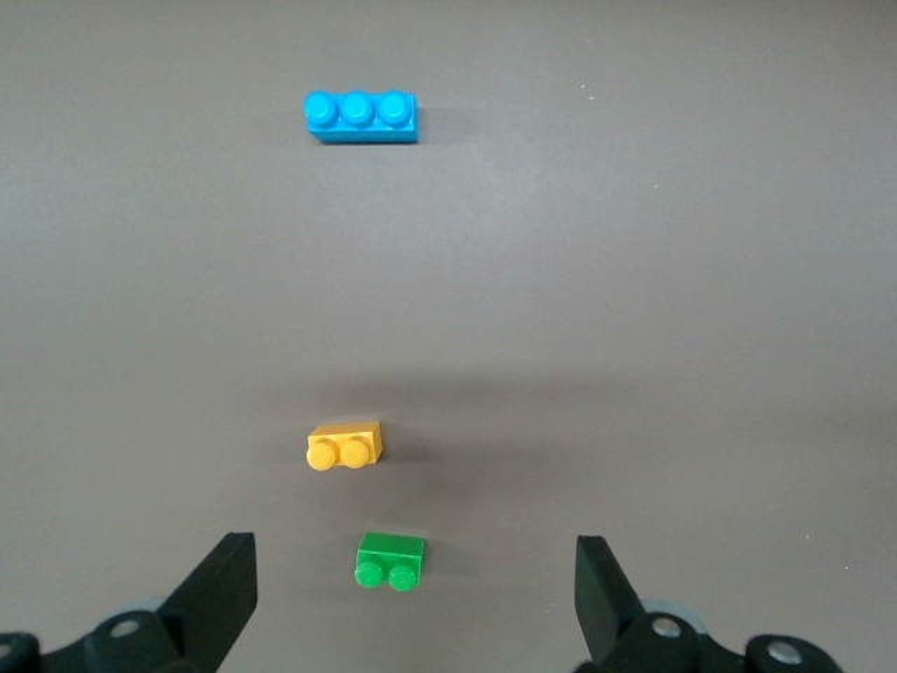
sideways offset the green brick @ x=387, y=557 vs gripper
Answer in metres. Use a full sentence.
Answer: With respect to the gripper tips, the lateral displacement of the green brick @ x=387, y=557 is 0.053 m to the left.
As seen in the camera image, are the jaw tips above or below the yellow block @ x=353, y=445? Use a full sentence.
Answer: The jaw tips appear below the yellow block @ x=353, y=445 in the camera image.
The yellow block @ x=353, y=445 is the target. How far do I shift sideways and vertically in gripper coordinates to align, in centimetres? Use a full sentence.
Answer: It's 8.1 cm to the left and 6.0 cm down in the gripper's frame.
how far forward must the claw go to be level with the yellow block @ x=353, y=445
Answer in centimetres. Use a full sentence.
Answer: Along the tool axis, the yellow block @ x=353, y=445 sits beyond the tool tip by 32.8 cm.
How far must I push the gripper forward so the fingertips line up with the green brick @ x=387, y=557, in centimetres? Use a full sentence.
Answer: The approach depth from the fingertips to the green brick @ x=387, y=557 is about 34.5 cm.
